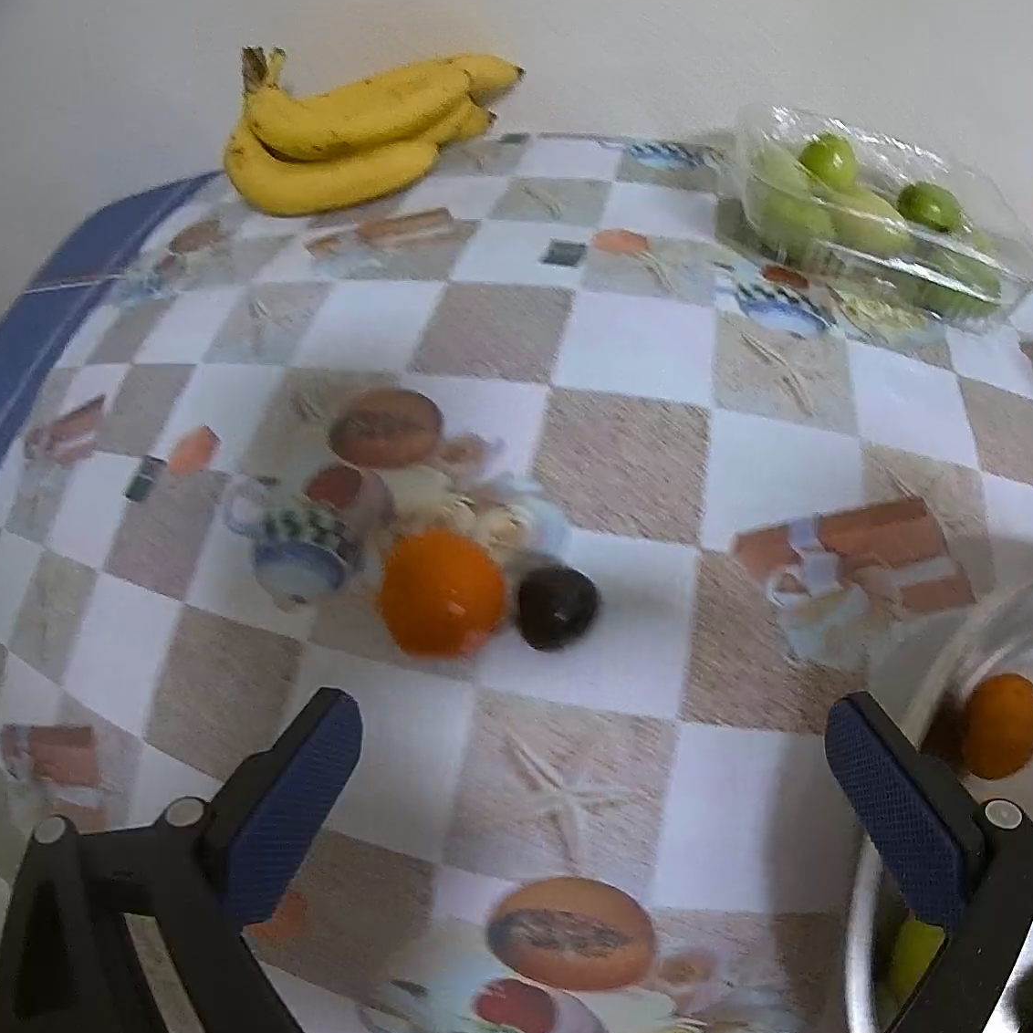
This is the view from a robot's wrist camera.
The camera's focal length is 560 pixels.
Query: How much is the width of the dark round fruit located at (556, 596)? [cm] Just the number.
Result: 2.5
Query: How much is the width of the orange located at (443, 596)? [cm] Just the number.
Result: 3.9
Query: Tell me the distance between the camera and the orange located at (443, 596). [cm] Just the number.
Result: 15.7
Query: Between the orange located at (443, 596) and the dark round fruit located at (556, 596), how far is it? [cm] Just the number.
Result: 3.5
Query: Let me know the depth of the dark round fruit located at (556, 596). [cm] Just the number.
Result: 17.1
